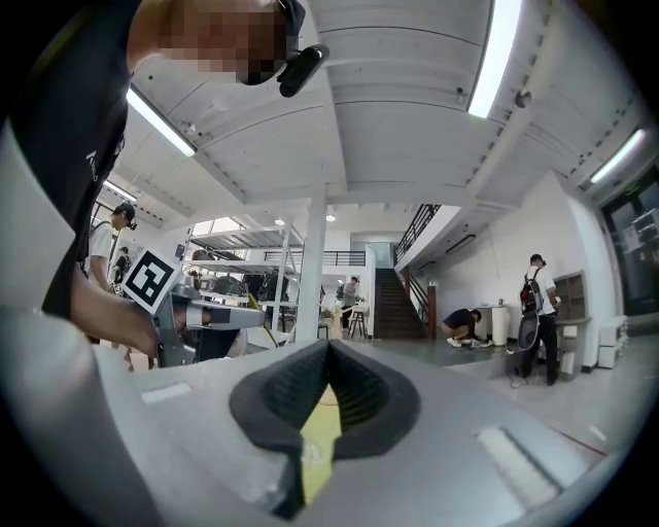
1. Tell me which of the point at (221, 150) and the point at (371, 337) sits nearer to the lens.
point at (221, 150)
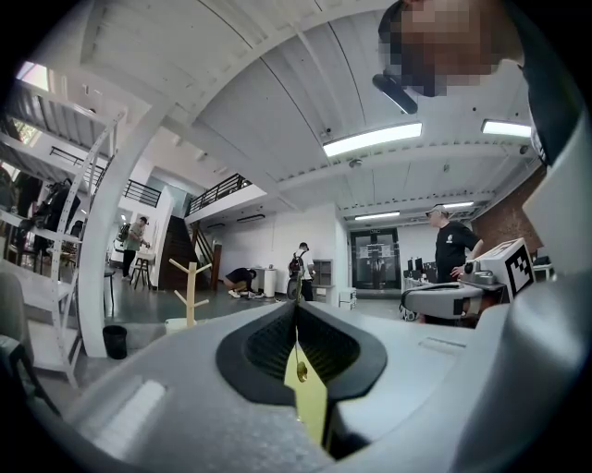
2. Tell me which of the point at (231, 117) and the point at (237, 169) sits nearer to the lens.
point at (231, 117)
